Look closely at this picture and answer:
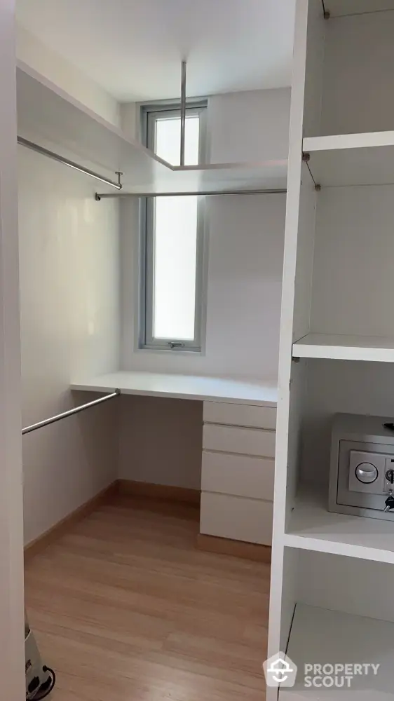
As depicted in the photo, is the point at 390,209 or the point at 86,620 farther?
the point at 86,620

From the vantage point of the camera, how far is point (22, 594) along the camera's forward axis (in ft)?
4.15

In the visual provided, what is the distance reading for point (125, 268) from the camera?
3.04 metres

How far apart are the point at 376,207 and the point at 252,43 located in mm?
1160

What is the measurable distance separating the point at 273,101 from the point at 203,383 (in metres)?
1.51

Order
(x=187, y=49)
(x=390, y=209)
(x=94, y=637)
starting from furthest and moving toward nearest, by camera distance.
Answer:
(x=187, y=49) > (x=94, y=637) > (x=390, y=209)

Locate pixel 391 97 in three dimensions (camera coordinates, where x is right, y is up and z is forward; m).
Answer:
(0.52, 0.68, 1.35)

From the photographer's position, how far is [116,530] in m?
2.67

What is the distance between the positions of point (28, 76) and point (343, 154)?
848 mm

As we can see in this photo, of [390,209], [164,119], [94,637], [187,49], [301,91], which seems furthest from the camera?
[164,119]

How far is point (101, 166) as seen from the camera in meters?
2.33

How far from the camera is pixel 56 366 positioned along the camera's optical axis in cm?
246

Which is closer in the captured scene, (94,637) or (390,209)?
(390,209)

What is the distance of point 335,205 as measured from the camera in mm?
1431

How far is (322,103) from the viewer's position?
1395mm

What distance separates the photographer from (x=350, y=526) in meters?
1.27

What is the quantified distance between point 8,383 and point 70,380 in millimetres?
1451

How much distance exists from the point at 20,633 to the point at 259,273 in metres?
2.03

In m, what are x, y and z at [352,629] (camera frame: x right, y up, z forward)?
(0.46, -0.82, 1.48)

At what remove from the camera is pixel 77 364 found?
265cm

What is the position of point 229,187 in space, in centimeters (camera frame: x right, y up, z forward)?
(17, 84, 260)

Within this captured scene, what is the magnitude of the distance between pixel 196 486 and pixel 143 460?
1.24 feet
